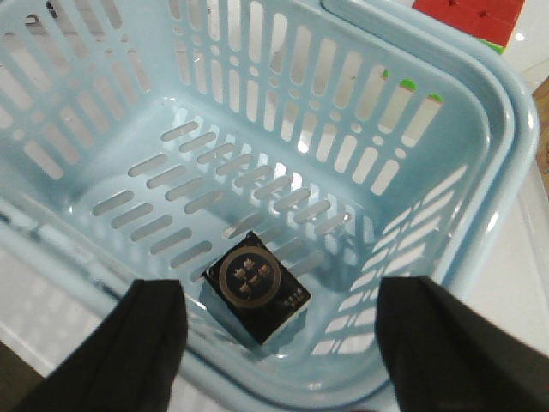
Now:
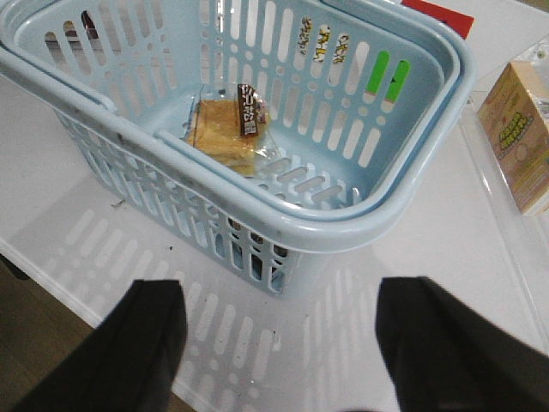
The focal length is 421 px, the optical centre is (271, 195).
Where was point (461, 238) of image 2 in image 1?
[490, 276]
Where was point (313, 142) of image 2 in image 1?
[317, 161]
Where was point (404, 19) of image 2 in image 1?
[437, 43]
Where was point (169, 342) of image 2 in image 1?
on the gripper
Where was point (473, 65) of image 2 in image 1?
[532, 125]
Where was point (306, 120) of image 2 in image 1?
[308, 139]
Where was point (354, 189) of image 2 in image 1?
[366, 218]
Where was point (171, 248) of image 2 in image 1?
hidden
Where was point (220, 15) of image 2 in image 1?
[195, 10]
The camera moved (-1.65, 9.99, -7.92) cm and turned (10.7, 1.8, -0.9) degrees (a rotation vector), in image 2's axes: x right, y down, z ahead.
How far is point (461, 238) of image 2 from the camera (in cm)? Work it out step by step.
Match in image 1: (490, 276)
Lens distortion: small
With the camera's turn undone = (490, 276) rotated by (-10.7, -1.8, 0.9) degrees = (483, 363)
Parallax in y = 363 - 238 = 125 px
Pixels from centre = 363 - 195 = 168 px
Depth = (focal length * move down - pixels from centre * move ahead) / parallax = (421 * 9.99 - 168 * (-7.92)) / 125 = (4205.79 - (-1330.56)) / 125 = 5536.35 / 125 = 44.3 cm
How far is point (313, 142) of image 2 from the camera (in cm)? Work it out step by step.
Match in image 1: (317, 161)
Lens distortion: small
With the camera's turn undone = (317, 161) rotated by (-10.7, -1.8, 0.9) degrees = (304, 240)
Parallax in y = 240 - 142 = 98 px
Pixels from centre = 240 - 195 = 45 px
Depth = (focal length * move down - pixels from centre * move ahead) / parallax = (421 * 9.99 - 45 * (-7.92)) / 98 = (4205.79 - (-356.4)) / 98 = 4562.19 / 98 = 46.6 cm
